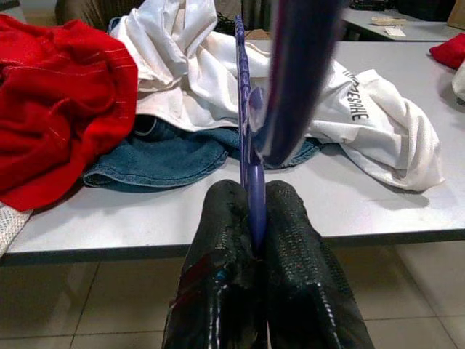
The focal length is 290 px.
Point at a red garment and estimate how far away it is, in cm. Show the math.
Pixel: (68, 76)
Endpoints: (68, 22), (68, 188)
Size in pixels = 188 − 22 = 166 px
True size ≈ 15.8 cm
Depth = focal length × true size ÷ size in pixels = 290 × 15.8 ÷ 166 = 27.6 cm
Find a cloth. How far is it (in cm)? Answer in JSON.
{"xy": [163, 156], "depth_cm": 31.3}
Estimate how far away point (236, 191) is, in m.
0.080
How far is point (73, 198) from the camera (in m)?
0.272
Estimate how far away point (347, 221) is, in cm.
26.5
